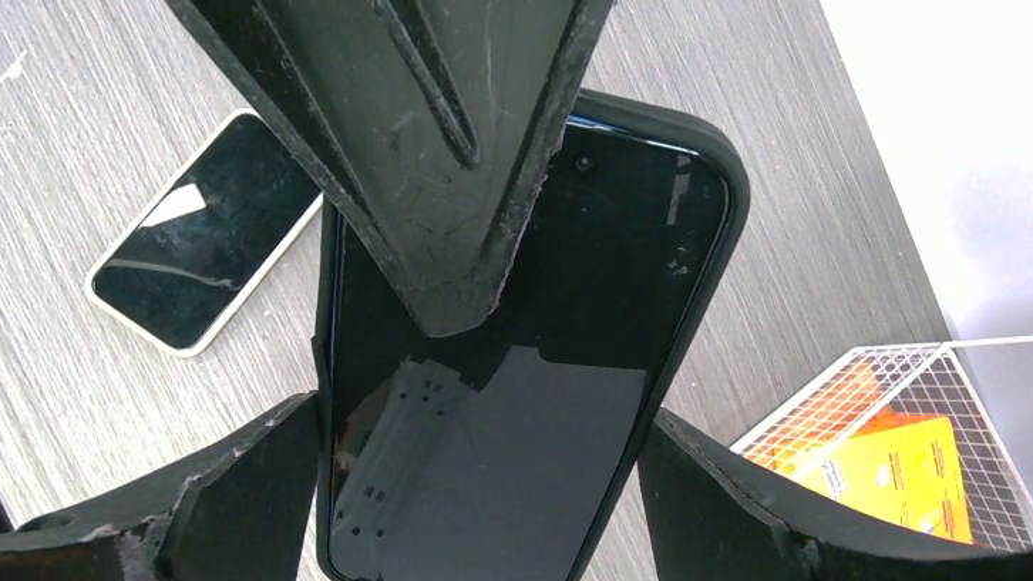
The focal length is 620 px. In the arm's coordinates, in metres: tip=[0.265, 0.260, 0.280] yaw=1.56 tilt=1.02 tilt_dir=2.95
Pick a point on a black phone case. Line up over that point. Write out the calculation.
Black phone case: at (650, 121)
Spot straight below the gripper: (480, 413)
Offset right in the picture ≈ 0.013 m
Offset up in the picture ≈ 0.049 m
Picture right, in the arm's axes = (cos(yaw), sin(yaw)) = (cos(1.56), sin(1.56)) = (0.011, 1.000)
Picture up, in the arm's axes = (-sin(yaw), cos(yaw)) = (-1.000, 0.011)
Move = offset right · picture right + offset up · picture up = 0.013 · (0.011, 1.000) + 0.049 · (-1.000, 0.011) = (-0.049, 0.014) m
New position = tip + move = (0.265, 0.260) + (-0.049, 0.014) = (0.216, 0.274) m
Distance to move = √((-0.049)² + 0.014²) = 0.051 m
Lined up to begin with (within 0.02 m)? 0.051 ≥ 0.02, so no
